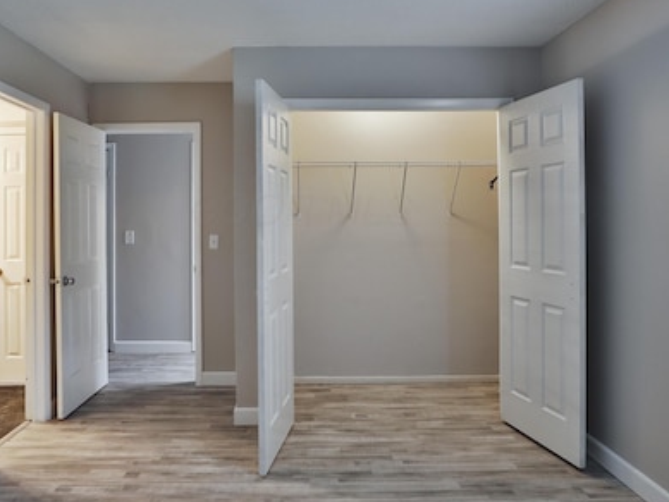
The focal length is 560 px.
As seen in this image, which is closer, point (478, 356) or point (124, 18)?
point (124, 18)

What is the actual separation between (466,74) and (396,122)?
2.90ft

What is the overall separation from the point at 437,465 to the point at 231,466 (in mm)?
1069

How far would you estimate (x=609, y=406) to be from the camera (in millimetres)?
2997

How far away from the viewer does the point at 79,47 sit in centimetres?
329

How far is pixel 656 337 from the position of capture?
2.58 meters

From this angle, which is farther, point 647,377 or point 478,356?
point 478,356

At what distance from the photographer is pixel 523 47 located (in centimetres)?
358

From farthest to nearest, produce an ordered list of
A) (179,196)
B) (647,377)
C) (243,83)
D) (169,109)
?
1. (179,196)
2. (169,109)
3. (243,83)
4. (647,377)

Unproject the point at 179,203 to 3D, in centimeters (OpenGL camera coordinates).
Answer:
(-151, 47, -536)

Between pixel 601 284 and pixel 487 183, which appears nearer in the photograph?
pixel 601 284

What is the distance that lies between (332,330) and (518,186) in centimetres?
182

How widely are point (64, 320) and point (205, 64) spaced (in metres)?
1.96

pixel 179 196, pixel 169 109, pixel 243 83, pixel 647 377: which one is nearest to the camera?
pixel 647 377

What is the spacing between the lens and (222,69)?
388cm

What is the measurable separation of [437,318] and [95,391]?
264cm

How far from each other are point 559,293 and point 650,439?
2.47 ft

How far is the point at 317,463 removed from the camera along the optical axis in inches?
119

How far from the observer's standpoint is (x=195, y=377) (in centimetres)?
453

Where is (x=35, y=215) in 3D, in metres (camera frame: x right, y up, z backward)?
(-1.91, 0.23, -3.46)

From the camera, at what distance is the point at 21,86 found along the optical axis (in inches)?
123

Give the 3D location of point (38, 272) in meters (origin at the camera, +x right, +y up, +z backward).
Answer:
(-1.89, -0.13, -3.49)

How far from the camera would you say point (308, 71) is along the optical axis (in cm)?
345
